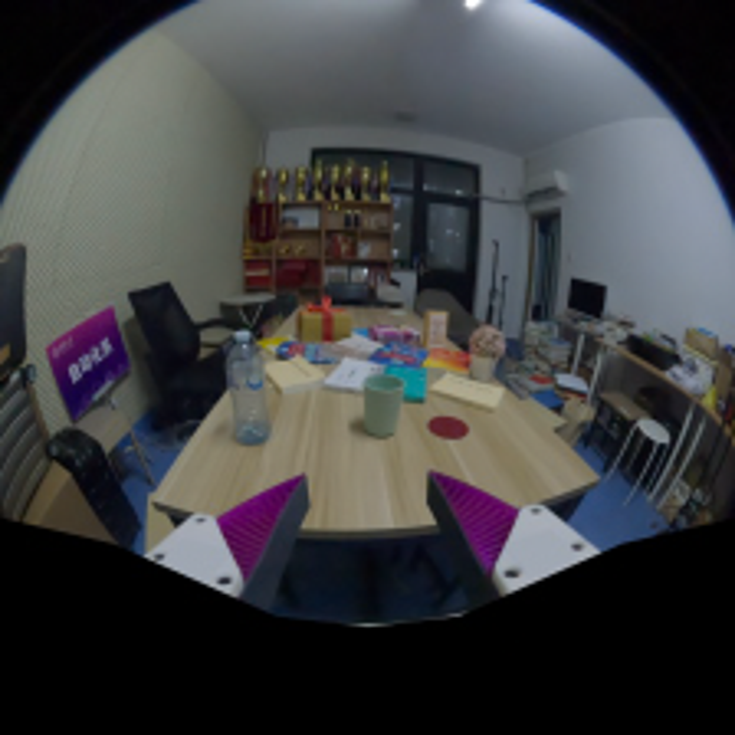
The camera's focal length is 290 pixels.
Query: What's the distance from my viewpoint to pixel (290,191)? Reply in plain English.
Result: By my estimate, pixel (290,191) is 3.03 meters from the camera.
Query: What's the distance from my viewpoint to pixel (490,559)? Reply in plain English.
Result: By my estimate, pixel (490,559) is 0.07 meters from the camera.
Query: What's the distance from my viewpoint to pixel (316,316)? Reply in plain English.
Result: By my estimate, pixel (316,316) is 1.08 meters from the camera.
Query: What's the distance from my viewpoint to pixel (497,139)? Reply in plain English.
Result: By my estimate, pixel (497,139) is 2.70 meters from the camera.
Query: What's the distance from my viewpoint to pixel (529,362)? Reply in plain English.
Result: By my estimate, pixel (529,362) is 2.37 meters from the camera.
